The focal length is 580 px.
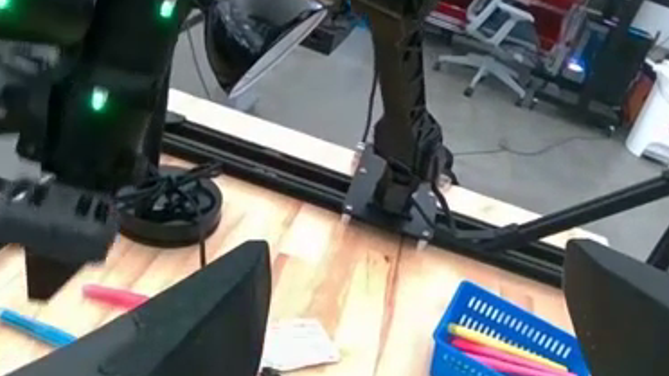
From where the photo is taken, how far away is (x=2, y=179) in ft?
6.481

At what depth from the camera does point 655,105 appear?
347.3cm

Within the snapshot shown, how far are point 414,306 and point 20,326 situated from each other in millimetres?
396

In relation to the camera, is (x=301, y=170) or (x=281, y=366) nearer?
(x=281, y=366)

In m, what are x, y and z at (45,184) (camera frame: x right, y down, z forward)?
(-0.143, -0.002, 0.297)

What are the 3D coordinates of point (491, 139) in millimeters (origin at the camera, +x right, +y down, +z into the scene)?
(912, -281, 3307)

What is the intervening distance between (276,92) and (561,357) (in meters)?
2.586

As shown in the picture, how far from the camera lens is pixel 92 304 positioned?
1.845ft

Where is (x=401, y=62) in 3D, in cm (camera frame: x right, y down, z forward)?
(6.8, -12.5, 57.1)

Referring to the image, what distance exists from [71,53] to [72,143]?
48 millimetres

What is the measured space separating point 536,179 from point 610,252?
10.182 feet

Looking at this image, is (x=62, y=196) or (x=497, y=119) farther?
(x=497, y=119)

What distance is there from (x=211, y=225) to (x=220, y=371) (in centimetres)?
61.2

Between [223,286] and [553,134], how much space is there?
12.528ft

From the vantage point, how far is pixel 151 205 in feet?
2.143

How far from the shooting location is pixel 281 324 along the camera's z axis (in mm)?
595

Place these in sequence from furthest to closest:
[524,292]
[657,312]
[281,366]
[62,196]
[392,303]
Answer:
[524,292], [392,303], [281,366], [62,196], [657,312]

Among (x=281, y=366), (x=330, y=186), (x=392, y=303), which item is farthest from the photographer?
(x=330, y=186)

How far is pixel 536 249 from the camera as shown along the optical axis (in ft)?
2.666

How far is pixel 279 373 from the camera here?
1.791 feet

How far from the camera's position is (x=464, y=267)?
766 millimetres

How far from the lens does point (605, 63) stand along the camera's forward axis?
12.170 ft

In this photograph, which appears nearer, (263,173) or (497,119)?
(263,173)
